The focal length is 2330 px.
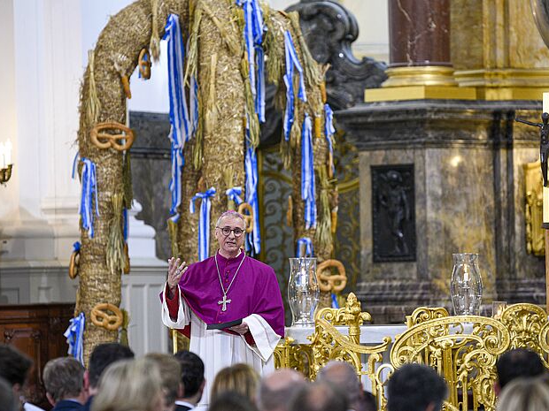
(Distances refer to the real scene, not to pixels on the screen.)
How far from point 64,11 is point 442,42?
4.16m

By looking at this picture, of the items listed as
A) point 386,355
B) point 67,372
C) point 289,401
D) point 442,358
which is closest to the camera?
point 289,401

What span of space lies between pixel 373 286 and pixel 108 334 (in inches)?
213

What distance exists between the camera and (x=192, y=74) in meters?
18.0

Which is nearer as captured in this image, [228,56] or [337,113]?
[228,56]

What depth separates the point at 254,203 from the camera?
59.6 ft

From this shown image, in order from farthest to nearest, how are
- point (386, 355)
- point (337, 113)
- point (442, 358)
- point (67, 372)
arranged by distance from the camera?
1. point (337, 113)
2. point (386, 355)
3. point (442, 358)
4. point (67, 372)

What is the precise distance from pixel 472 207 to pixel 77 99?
4390 mm

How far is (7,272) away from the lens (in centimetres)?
2399

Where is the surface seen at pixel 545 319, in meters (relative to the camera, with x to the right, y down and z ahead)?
(1.57, 0.66, 13.51)

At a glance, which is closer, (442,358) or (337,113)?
(442,358)

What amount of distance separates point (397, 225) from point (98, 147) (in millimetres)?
5513

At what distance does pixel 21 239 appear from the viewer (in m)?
24.1

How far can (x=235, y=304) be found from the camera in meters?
14.1

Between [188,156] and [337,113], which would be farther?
[337,113]

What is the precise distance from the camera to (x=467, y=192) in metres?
22.9

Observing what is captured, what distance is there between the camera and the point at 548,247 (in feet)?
47.0

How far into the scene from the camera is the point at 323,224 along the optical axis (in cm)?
1886

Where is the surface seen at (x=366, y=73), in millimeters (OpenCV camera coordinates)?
(979, -1409, 24904)

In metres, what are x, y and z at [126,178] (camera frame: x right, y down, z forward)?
(-1.18, -0.21, 18.52)

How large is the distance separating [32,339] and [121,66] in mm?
4300

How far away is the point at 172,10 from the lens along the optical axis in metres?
18.1

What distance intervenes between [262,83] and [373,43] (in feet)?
35.2
